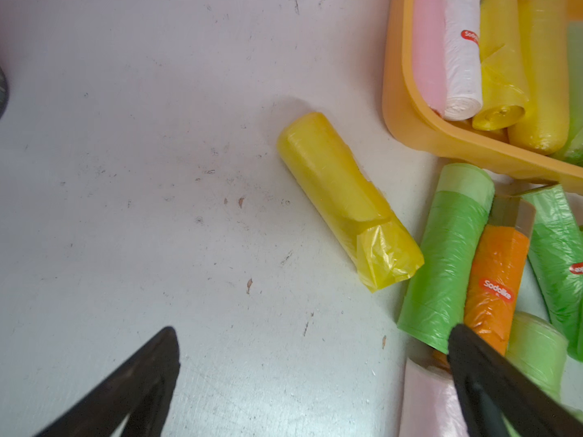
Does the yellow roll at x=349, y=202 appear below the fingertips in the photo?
No.
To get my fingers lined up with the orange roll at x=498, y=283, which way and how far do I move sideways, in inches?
5.9 inches to the right.
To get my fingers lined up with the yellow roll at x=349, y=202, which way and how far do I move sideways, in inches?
1.1 inches to the right.
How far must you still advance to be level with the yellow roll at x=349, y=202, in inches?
Approximately 4.5 inches.
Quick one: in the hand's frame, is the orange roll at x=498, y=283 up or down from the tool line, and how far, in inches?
2.9 inches down.
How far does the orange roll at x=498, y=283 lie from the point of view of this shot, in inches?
Approximately 8.6 inches.
